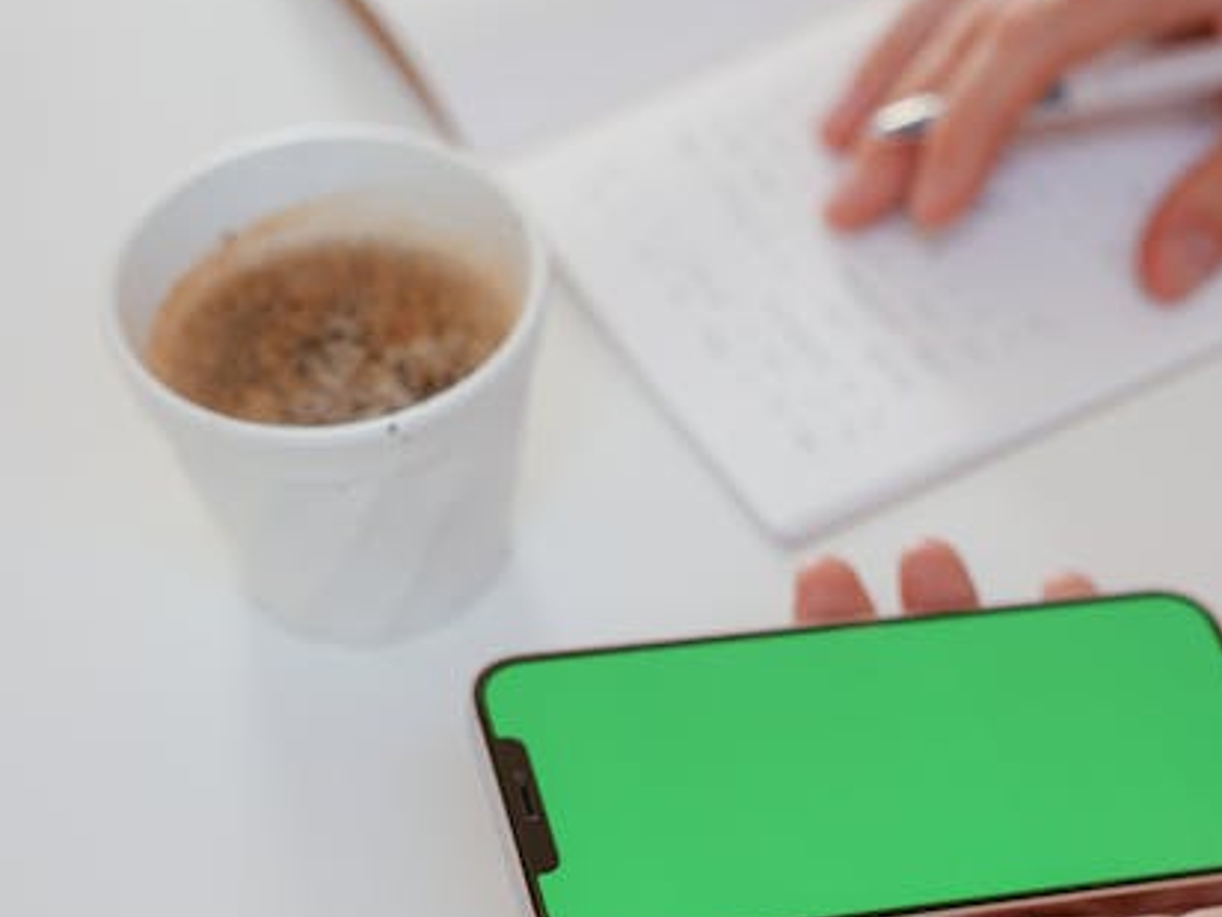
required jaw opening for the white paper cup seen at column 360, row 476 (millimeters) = 74
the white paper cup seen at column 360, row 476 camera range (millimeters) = 596
